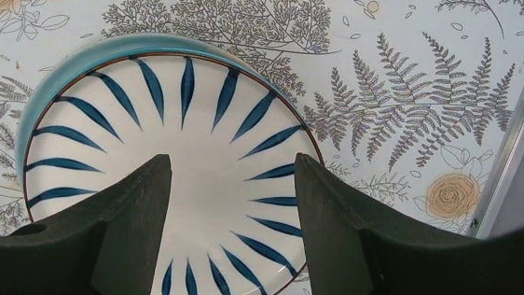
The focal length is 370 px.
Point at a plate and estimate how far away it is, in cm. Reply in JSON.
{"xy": [192, 104], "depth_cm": 23.2}
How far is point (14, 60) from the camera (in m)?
0.254
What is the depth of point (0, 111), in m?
0.265
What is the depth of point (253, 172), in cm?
24.6
